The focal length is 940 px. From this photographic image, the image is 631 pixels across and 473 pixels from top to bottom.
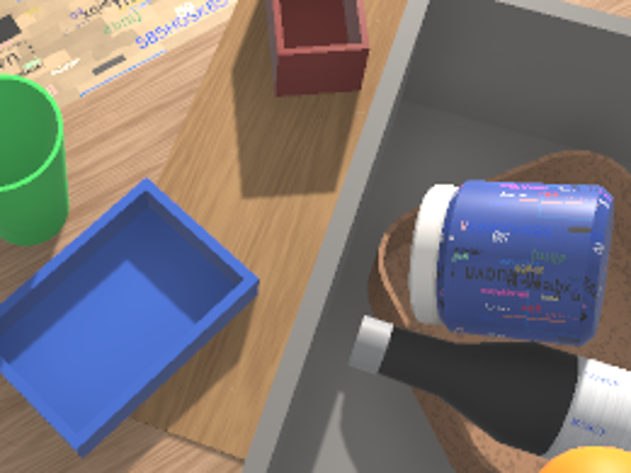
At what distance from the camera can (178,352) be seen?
0.585 m

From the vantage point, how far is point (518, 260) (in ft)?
1.667

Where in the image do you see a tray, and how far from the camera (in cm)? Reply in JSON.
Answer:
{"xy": [314, 13], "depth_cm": 73.5}

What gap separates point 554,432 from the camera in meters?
0.511

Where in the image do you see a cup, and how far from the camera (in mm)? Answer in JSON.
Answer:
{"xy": [3, 151], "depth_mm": 633}

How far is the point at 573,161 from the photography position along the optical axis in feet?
2.123

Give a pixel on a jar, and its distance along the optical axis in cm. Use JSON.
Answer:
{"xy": [513, 260], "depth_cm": 50.9}

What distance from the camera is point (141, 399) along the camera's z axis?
23.12 inches

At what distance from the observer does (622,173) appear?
0.637 metres

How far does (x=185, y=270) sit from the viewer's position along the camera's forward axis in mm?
635
